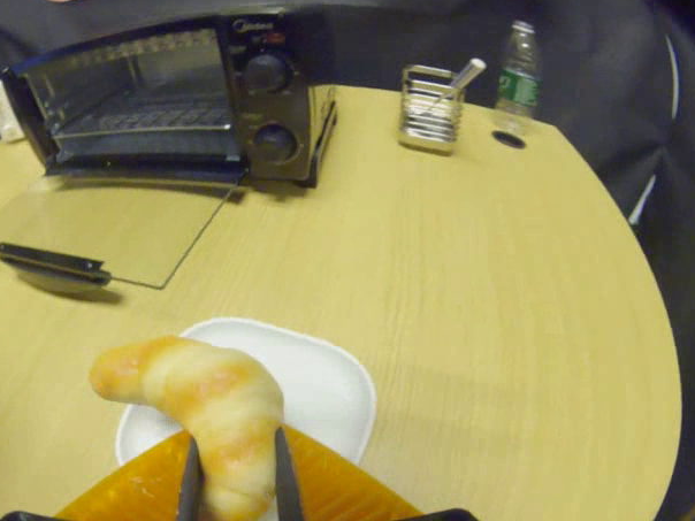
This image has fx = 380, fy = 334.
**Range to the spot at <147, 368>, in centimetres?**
13

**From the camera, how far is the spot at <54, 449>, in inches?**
6

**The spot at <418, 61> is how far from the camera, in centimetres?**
64

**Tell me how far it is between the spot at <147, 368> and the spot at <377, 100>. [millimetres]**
609

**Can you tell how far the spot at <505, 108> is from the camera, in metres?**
0.52

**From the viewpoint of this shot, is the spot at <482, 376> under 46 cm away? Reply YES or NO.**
YES

